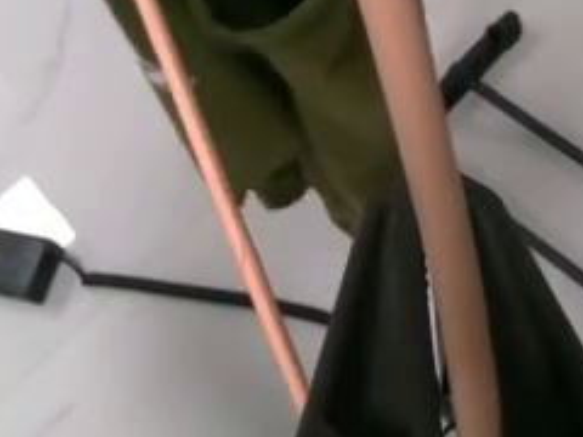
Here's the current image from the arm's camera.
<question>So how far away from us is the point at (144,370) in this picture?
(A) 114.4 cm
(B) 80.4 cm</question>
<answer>A</answer>
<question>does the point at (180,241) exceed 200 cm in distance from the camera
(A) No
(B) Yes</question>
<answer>A</answer>
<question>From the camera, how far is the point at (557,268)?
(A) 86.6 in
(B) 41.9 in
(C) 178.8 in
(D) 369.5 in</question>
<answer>B</answer>
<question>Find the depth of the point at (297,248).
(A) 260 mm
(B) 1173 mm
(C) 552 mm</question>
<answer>B</answer>
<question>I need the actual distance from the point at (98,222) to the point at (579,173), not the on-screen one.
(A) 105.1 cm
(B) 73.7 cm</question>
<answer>B</answer>
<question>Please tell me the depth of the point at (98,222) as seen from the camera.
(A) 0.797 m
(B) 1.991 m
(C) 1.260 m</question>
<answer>C</answer>
